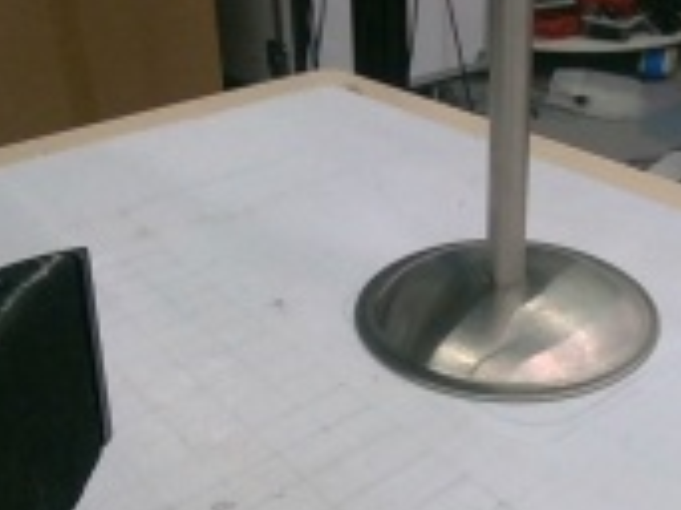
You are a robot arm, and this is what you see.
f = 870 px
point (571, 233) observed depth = 50.1 centimeters.
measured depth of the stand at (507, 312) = 41.1 centimeters.
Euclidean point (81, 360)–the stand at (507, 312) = 34.3 centimeters.
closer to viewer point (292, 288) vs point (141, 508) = Point (141, 508).
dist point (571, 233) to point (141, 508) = 29.4 centimeters.
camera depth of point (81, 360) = 8.6 centimeters.
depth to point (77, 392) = 8.4 centimeters.
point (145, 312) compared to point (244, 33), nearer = Point (145, 312).
